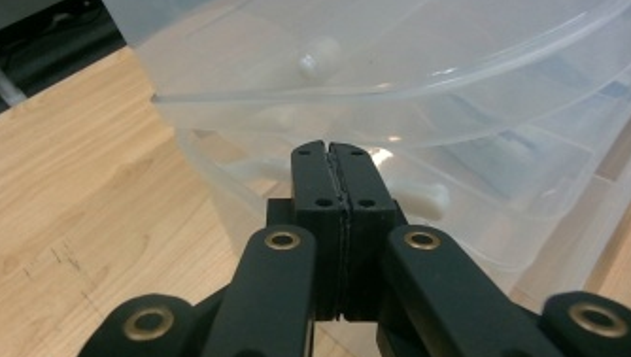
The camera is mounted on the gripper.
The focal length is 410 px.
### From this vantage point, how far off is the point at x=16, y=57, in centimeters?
Approx. 164.9cm

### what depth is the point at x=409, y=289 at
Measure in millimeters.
Approx. 69mm

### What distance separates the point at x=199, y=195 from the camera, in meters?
Approx. 0.306m

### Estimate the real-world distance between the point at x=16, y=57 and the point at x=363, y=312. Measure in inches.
Approx. 81.4in

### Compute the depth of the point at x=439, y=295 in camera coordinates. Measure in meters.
Approx. 0.063m

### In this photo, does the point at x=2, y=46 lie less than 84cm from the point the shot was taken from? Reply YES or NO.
NO

